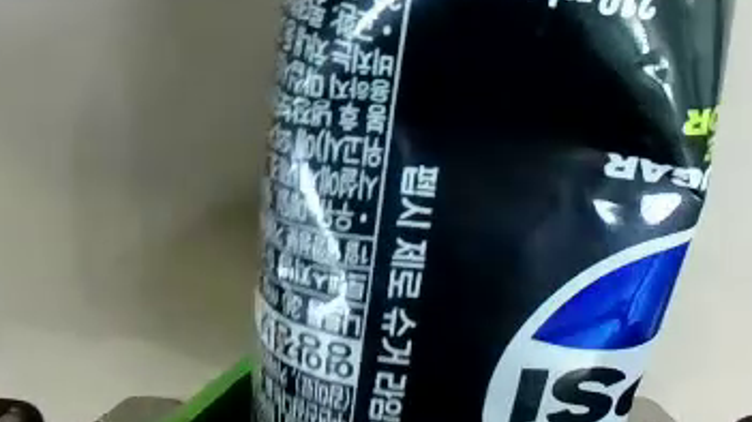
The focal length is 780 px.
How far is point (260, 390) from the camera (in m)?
0.098
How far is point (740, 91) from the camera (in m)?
0.151
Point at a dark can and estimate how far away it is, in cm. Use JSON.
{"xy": [502, 48], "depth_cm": 7.4}
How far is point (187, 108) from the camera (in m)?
0.130
